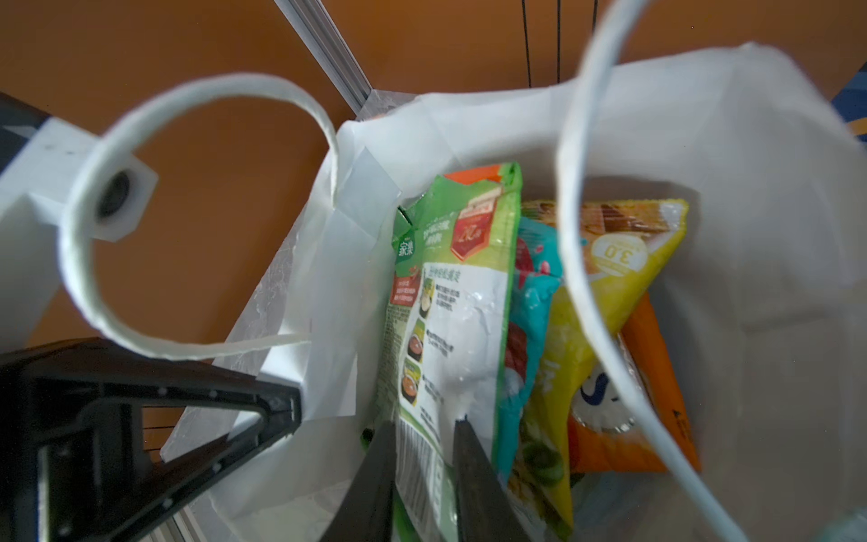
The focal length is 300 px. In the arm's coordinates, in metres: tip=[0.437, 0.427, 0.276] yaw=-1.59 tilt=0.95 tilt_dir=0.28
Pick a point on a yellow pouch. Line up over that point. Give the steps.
Yellow pouch: at (633, 234)
Where the gripper would land: (438, 436)
Error right in the picture ~ 0.078 m
Error up in the picture ~ 0.070 m
Picture right, in the arm's axes = (cos(yaw), sin(yaw)) = (cos(-1.59), sin(-1.59)) = (-0.019, -1.000)
Picture up, in the arm's axes = (-sin(yaw), cos(yaw)) = (1.000, -0.019)
Move = error right * picture right + error up * picture up = 0.078 * (-0.019, -1.000) + 0.070 * (1.000, -0.019) = (0.069, -0.079) m
Target = tip + move = (0.437, 0.427) + (0.069, -0.079) = (0.506, 0.348) m
Distance to move = sqrt(0.069**2 + (-0.079)**2) = 0.105 m
Already lined up (within 0.02 m)? 0.105 >= 0.02, so no
